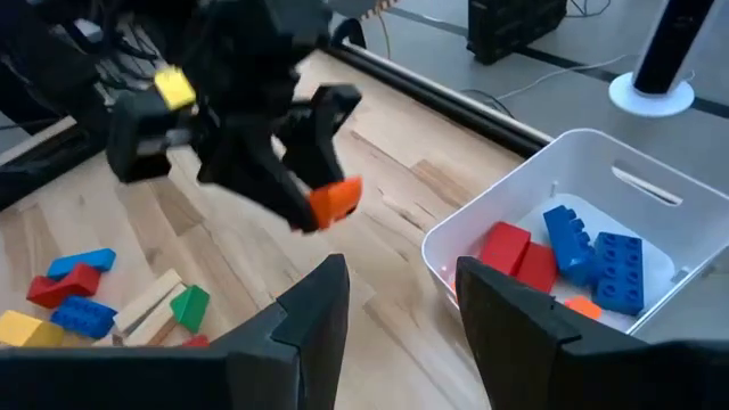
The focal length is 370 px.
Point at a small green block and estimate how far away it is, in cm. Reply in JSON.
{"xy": [188, 305], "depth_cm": 36.5}
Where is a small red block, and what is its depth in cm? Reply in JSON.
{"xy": [49, 290], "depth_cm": 40.9}
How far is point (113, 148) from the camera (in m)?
0.195
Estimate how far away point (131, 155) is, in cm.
18.5
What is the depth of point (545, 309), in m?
0.072
